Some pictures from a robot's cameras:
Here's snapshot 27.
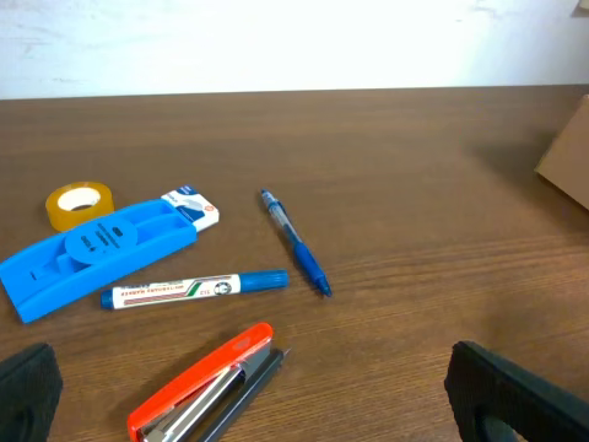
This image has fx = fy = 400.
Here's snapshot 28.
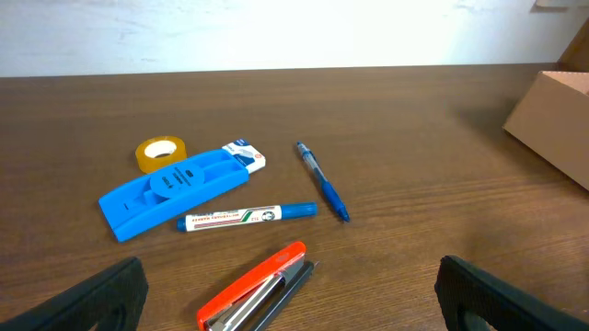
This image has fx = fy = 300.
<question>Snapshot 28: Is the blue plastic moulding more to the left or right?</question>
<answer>left</answer>
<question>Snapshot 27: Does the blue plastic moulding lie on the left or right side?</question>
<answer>left</answer>
